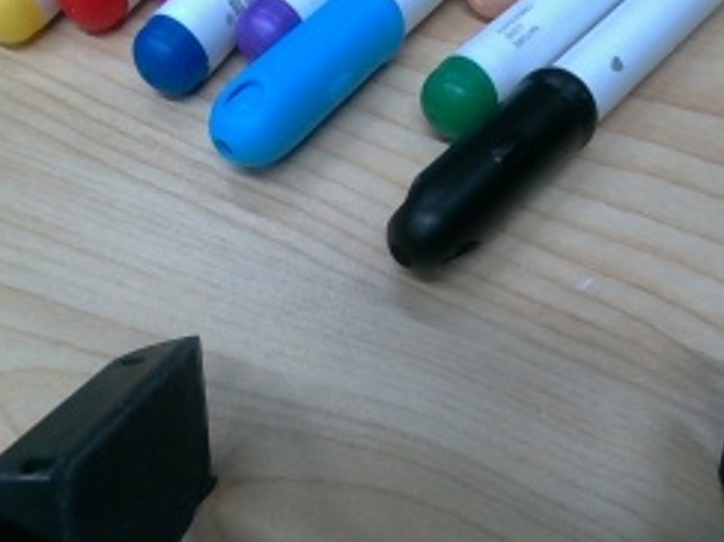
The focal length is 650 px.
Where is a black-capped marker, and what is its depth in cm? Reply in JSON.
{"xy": [460, 195], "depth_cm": 10.8}
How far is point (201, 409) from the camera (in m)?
0.086
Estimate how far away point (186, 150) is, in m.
0.133
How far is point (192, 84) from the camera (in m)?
0.136
